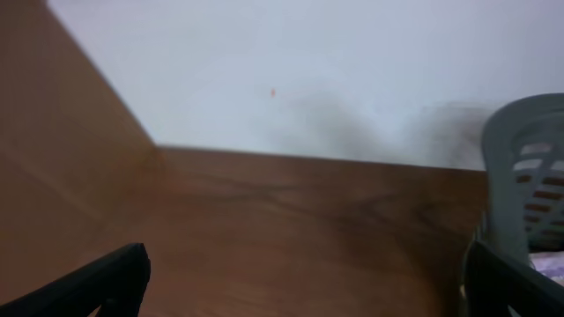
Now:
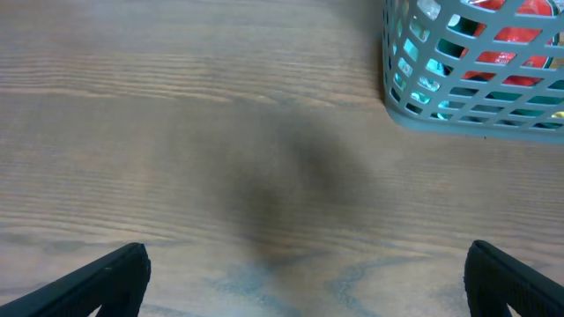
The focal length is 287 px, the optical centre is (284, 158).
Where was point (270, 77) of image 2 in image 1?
out of view
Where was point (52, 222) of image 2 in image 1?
out of view
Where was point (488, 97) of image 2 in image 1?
out of view
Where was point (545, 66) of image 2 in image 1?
out of view
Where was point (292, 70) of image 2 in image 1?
out of view
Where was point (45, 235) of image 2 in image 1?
out of view
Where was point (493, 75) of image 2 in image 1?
out of view
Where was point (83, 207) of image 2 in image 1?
out of view
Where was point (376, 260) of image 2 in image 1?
out of view
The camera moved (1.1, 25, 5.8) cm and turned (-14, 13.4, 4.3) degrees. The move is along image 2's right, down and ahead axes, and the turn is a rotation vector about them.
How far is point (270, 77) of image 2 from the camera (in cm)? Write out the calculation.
Match in image 1: out of view, so can't triangulate
Depth ~ 39.2 cm
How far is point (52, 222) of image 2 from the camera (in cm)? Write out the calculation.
Match in image 1: out of view, so can't triangulate
Depth ~ 31.5 cm
